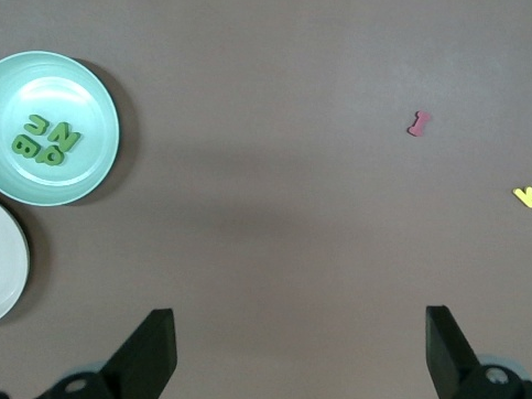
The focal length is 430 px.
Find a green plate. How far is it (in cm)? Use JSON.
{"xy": [36, 99], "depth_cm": 55.9}
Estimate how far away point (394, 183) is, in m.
0.574
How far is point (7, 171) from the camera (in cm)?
55.9
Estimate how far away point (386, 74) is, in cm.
56.1
